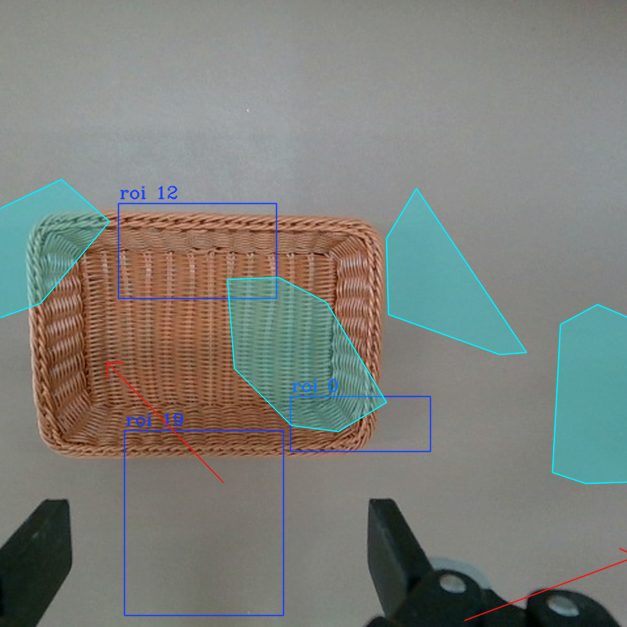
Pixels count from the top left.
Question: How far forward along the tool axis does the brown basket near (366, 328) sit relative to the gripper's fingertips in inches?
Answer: ~14.0in

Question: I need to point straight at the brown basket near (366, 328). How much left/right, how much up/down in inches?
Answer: 5.0in to the right, 0.9in up

